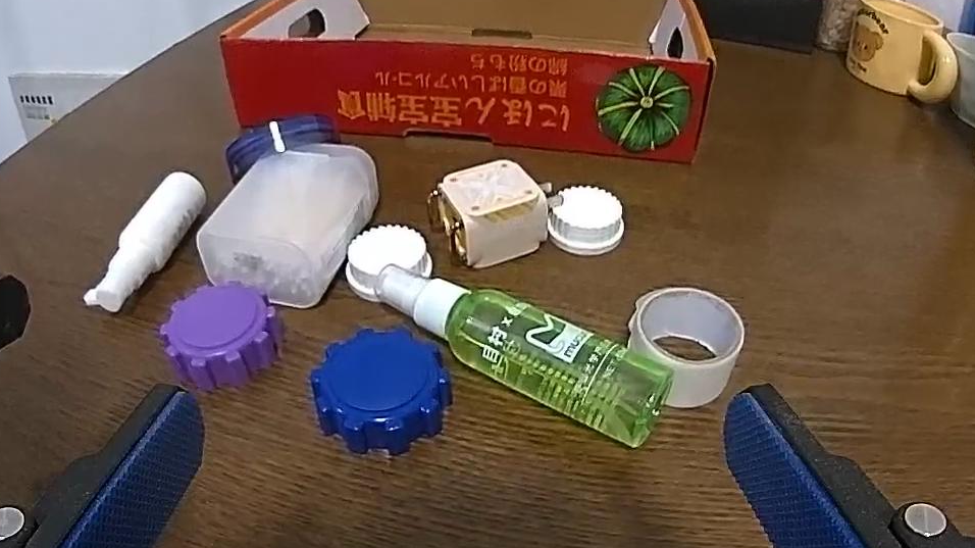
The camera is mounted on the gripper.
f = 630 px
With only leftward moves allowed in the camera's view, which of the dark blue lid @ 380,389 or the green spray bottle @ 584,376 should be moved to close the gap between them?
the green spray bottle
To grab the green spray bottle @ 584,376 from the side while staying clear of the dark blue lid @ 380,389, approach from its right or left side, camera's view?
right
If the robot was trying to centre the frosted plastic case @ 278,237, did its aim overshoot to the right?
yes
